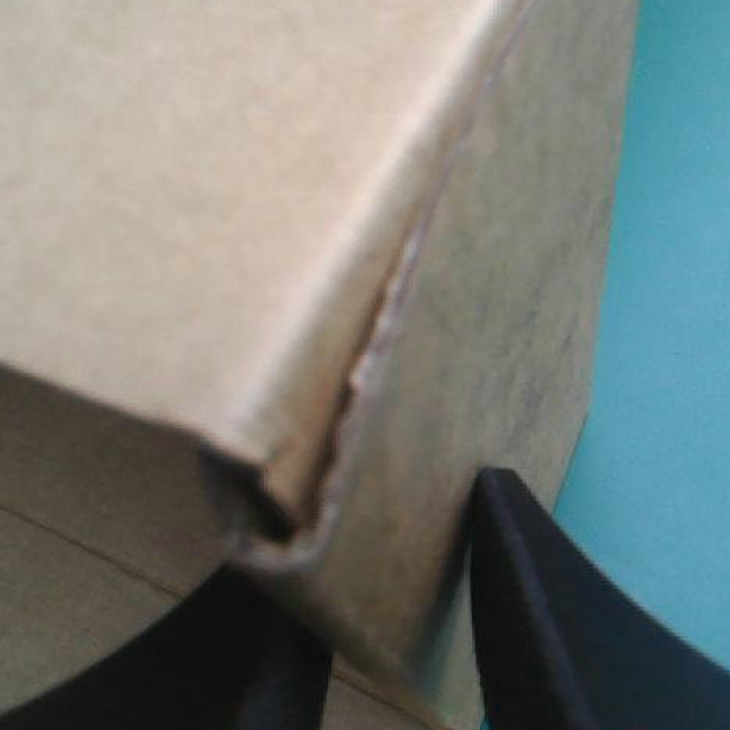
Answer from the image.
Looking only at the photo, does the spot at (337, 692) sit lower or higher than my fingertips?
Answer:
lower
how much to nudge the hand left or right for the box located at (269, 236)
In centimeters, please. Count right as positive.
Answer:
-1.1
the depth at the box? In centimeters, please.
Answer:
6.2
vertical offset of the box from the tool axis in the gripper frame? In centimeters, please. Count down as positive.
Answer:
-5.8
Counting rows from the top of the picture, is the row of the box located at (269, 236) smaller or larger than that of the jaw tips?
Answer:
smaller
